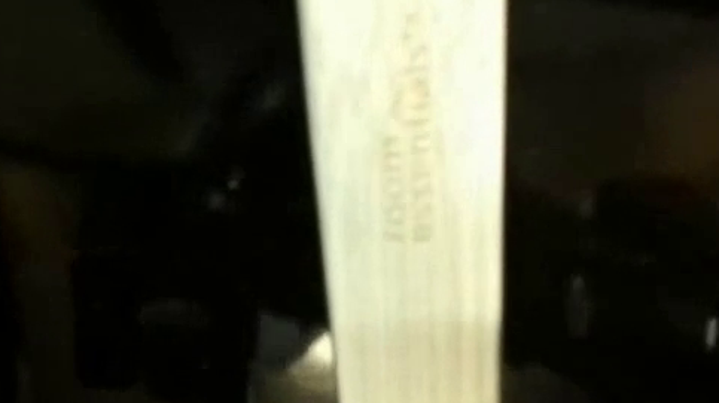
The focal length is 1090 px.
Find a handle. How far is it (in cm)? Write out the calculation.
Pixel: (413, 171)
Endpoints: (320, 237), (503, 237)
Apparent size = 503 - 320 = 183 px
Real size: about 2.5 cm
Distance from the camera = focal length * real size / apparent size = 1090 * 2.5 / 183 = 14.9 cm
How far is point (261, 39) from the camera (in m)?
0.142
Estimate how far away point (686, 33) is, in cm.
14.2
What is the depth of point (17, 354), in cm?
16.0
